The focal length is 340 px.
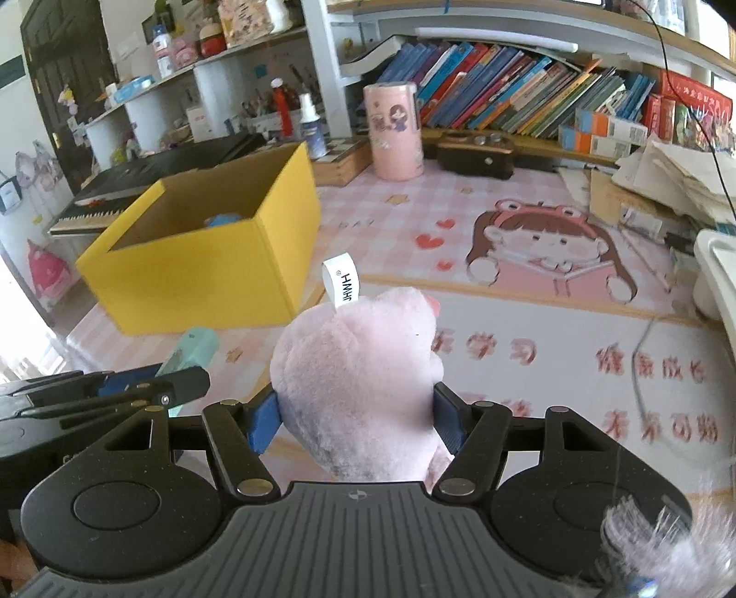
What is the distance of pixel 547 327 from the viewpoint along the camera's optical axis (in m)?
0.278

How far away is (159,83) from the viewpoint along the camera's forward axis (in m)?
0.740

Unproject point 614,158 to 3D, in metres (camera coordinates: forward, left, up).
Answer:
(0.462, -0.483, 0.275)

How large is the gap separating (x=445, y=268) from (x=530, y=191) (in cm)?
25.0

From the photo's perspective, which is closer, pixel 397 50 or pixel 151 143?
pixel 397 50

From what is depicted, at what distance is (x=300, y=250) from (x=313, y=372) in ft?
0.893

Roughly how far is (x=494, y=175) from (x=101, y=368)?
63.7 cm

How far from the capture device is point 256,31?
0.510 m

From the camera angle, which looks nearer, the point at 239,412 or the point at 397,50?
the point at 239,412

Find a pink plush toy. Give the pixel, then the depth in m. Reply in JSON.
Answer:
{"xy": [364, 382], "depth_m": 0.110}

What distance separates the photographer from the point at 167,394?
15.6cm

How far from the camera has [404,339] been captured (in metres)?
0.115

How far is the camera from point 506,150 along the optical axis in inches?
18.70

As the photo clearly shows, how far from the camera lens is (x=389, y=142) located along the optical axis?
499 millimetres

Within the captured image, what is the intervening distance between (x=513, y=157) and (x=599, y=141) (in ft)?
0.651

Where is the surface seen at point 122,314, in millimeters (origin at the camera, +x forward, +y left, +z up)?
(333, 270, -11)

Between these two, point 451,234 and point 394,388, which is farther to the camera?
point 451,234

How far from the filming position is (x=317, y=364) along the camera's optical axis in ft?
0.368
